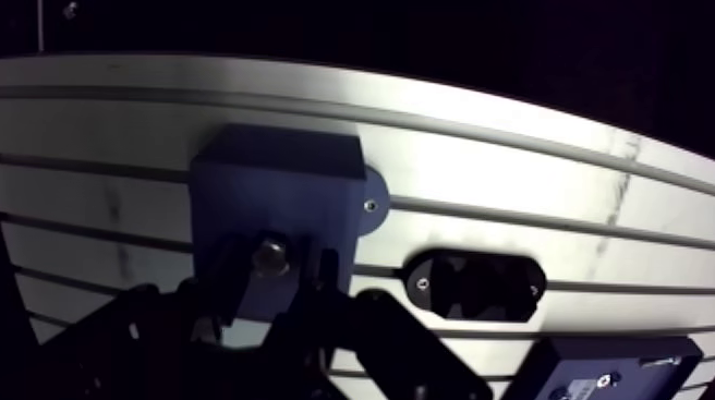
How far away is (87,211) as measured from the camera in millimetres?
246

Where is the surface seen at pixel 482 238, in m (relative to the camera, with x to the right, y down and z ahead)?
(0.081, 0.025, 0.264)

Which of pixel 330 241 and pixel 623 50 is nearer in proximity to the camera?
pixel 330 241

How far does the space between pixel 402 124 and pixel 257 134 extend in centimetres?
8.2

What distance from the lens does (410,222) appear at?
0.258 meters

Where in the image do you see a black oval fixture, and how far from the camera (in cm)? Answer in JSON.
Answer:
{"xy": [473, 286], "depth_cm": 25.1}

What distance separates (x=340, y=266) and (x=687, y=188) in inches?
11.10

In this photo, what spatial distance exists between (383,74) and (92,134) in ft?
0.605

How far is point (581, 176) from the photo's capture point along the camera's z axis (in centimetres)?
24.8

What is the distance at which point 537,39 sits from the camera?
0.940 meters

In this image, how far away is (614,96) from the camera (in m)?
1.009

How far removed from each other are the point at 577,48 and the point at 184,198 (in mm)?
1074

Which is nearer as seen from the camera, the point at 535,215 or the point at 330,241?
the point at 330,241

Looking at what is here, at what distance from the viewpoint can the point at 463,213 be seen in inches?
10.25

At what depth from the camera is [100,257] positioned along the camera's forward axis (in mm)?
260

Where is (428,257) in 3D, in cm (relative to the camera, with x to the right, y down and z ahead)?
(4.5, 3.7, 26.2)

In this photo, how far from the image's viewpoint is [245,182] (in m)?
0.170
